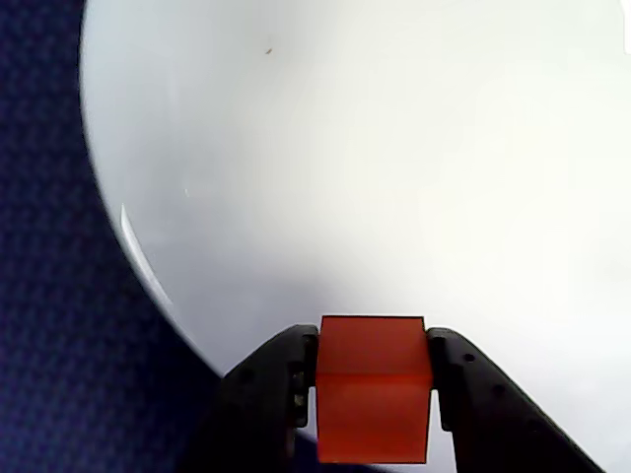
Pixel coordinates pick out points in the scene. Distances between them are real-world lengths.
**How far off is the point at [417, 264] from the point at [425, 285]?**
0.8 cm

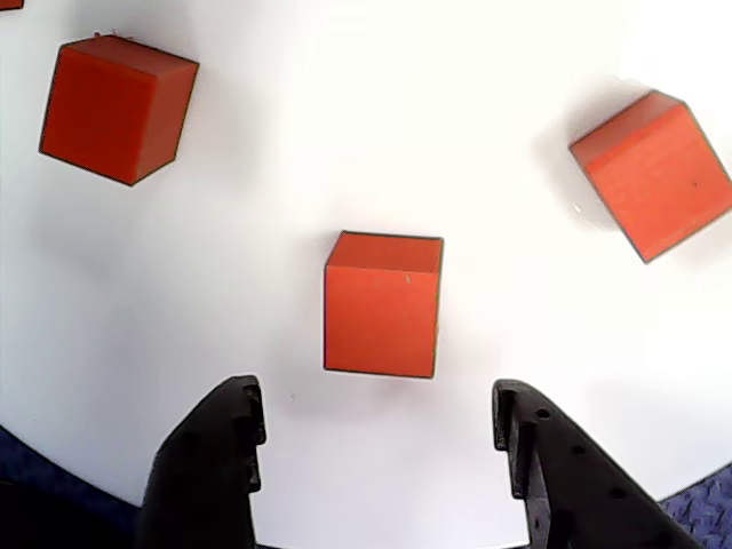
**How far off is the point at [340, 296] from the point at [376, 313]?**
0.8 cm

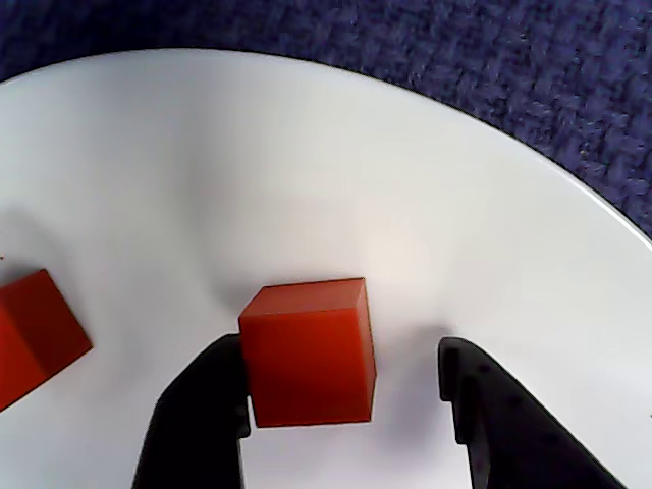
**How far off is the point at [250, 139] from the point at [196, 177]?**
1.3 cm

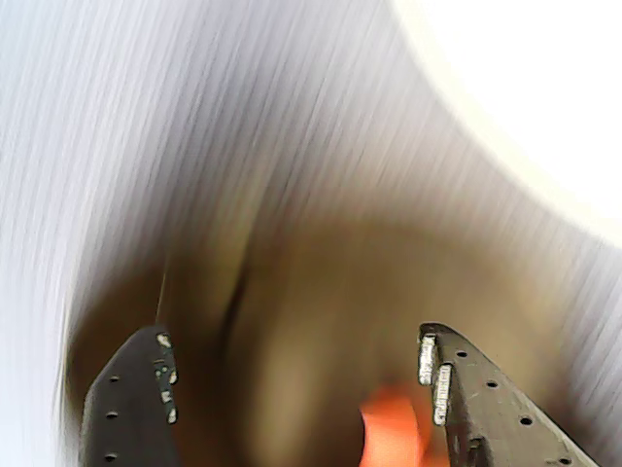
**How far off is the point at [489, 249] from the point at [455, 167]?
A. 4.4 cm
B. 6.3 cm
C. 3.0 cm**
C. 3.0 cm

